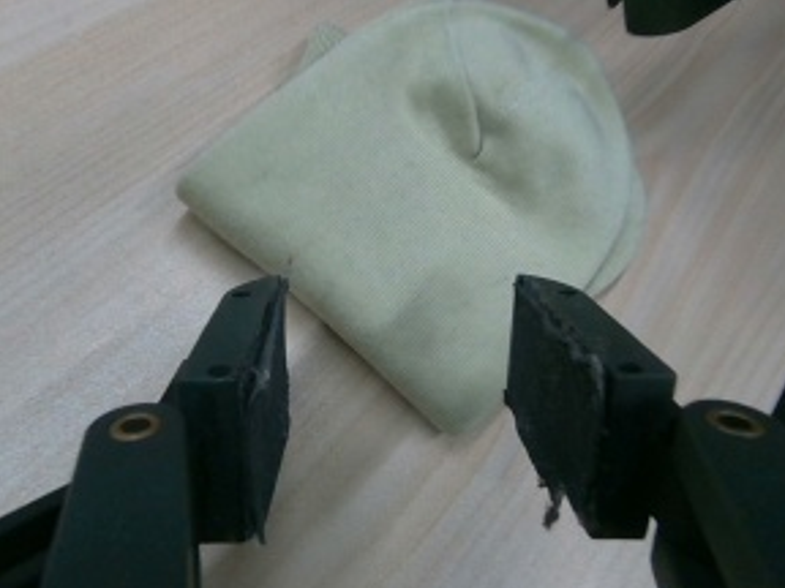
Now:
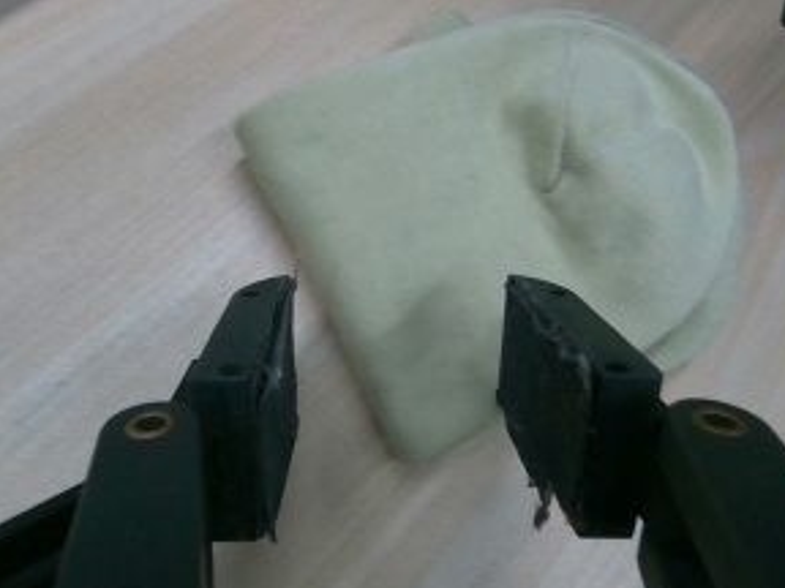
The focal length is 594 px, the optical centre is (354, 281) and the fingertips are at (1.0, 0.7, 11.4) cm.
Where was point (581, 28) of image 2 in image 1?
[448, 8]
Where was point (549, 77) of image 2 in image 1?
[438, 58]
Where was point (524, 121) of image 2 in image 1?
[433, 101]
